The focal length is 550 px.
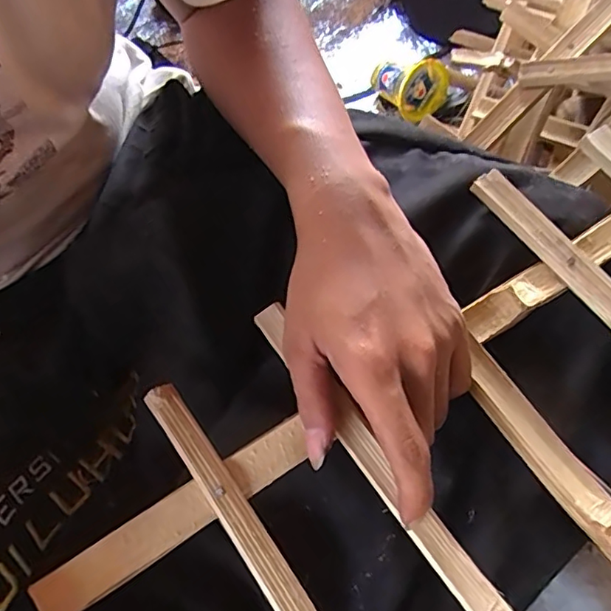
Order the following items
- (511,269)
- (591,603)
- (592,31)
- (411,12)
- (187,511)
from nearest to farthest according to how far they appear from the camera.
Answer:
(187,511), (511,269), (591,603), (592,31), (411,12)

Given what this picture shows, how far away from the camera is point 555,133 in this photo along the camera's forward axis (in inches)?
20.40

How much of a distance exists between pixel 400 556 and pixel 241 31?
1.087 feet

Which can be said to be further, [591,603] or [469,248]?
[591,603]

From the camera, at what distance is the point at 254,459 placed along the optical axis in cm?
29.0

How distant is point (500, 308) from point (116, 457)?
0.264m

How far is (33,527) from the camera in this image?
32.6cm

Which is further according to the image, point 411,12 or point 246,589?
point 411,12

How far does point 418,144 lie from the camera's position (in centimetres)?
38.8

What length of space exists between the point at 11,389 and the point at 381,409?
9.06 inches

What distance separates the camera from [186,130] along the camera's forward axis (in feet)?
1.207

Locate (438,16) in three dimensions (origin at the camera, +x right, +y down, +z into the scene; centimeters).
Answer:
(18.6, -40.4, 76.8)

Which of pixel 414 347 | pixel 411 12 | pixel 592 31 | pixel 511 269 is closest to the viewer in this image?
pixel 414 347

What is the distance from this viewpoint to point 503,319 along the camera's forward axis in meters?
0.309

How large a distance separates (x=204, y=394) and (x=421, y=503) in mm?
144

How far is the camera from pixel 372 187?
0.965ft

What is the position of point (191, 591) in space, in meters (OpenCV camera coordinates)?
(-0.060, 0.152, 0.291)

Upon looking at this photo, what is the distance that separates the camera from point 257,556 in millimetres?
269

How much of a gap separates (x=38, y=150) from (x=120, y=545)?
0.688ft

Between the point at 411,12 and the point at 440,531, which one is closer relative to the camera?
the point at 440,531

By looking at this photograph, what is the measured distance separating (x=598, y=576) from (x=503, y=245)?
254 mm

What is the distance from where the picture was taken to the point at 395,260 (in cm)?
27.6

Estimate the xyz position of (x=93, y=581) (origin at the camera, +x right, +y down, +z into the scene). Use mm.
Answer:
(-105, 137, 272)
